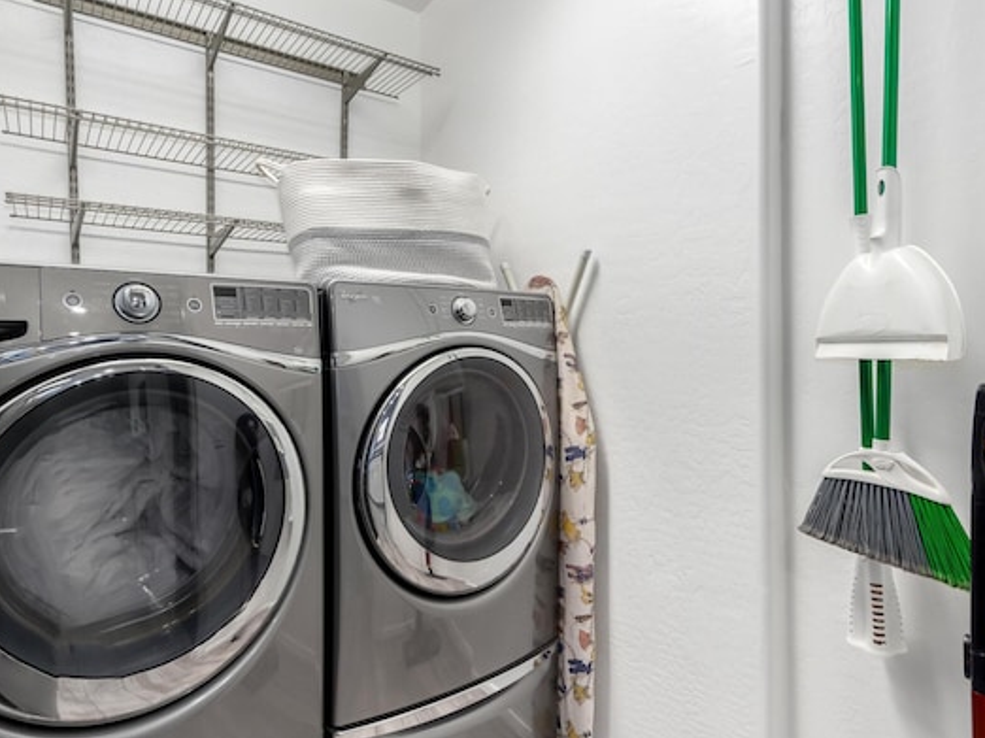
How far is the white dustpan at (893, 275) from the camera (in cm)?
93.3
